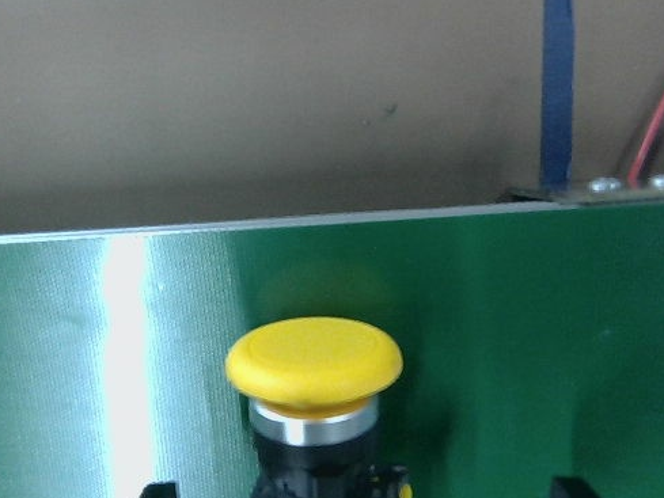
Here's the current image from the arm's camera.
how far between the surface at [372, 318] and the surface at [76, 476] Best guess: 0.095 metres.
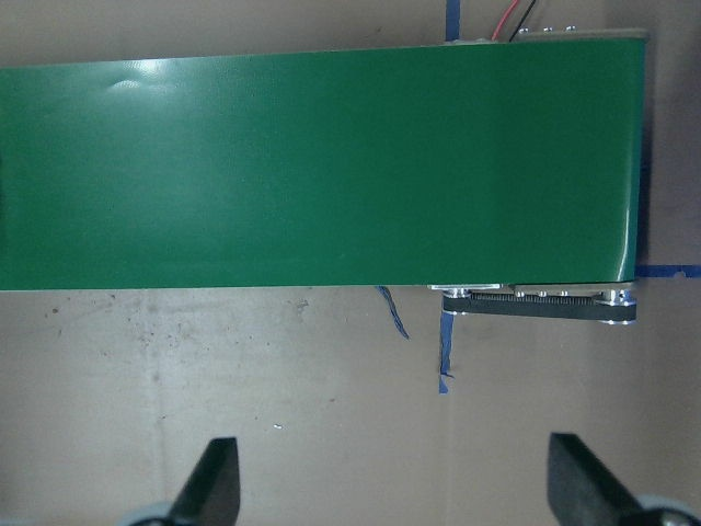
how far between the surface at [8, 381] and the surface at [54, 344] Best guess: 0.058 metres.
